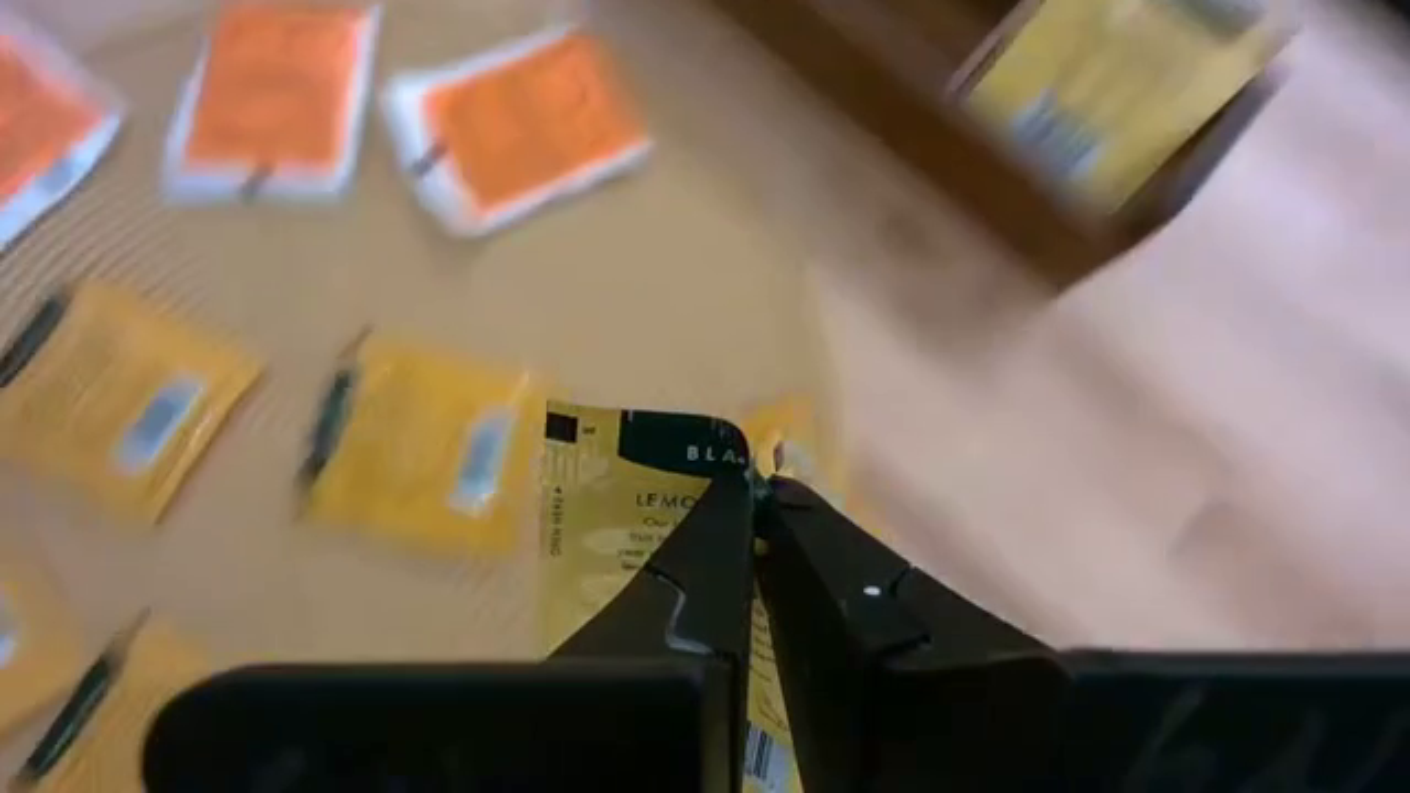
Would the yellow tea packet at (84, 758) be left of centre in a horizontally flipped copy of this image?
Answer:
no
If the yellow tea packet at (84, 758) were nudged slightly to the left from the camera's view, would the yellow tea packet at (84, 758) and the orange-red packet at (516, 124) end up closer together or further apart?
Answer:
further apart
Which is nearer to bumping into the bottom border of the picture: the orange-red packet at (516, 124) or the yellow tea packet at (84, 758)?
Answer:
the yellow tea packet
